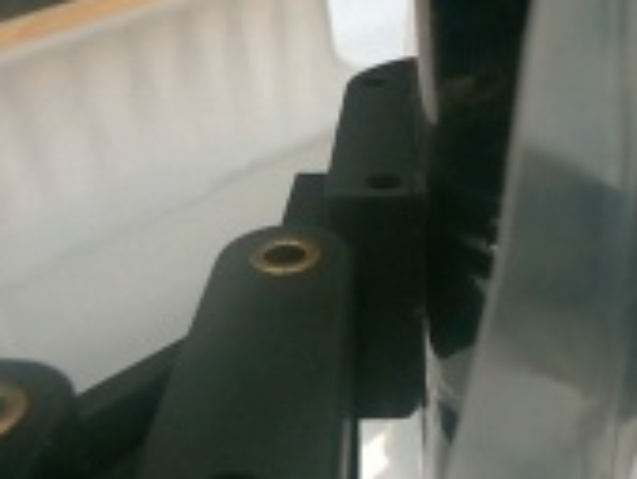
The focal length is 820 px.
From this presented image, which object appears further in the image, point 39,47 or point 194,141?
point 194,141

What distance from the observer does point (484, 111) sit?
0.075 meters

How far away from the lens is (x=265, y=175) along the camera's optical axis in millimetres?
242

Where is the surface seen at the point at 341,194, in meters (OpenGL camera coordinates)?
(0.003, 0.005, -0.086)

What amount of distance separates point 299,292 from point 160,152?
16.3 cm

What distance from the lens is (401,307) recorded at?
8.9 centimetres

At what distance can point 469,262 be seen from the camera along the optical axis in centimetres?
8.3

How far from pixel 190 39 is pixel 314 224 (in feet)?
0.469

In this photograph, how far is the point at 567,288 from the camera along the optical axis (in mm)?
70

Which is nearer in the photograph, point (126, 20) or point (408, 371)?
point (408, 371)

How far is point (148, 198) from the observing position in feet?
0.767

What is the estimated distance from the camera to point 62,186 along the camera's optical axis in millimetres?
220

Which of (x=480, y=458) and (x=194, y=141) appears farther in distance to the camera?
(x=194, y=141)

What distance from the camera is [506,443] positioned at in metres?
0.079

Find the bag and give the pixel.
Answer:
[544,175]

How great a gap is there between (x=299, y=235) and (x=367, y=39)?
297 mm

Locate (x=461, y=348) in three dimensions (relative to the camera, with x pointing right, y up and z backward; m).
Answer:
(0.015, -0.011, -0.085)

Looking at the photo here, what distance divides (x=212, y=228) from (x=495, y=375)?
0.543ft
